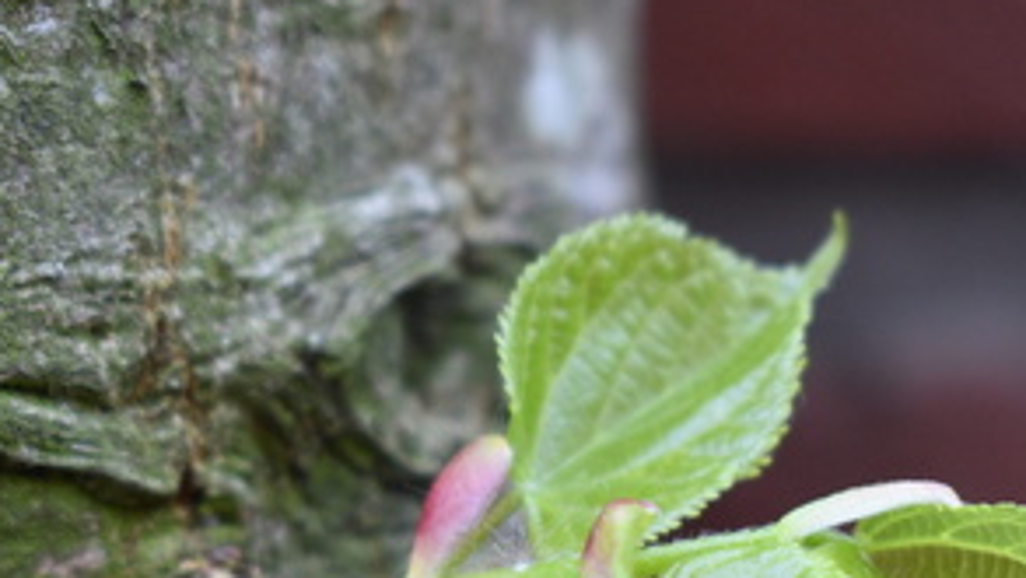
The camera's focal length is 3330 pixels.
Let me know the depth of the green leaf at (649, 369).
Looks like 297 mm.
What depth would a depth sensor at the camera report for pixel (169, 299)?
The depth is 282 mm.
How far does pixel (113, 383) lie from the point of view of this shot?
Its depth is about 279 mm.
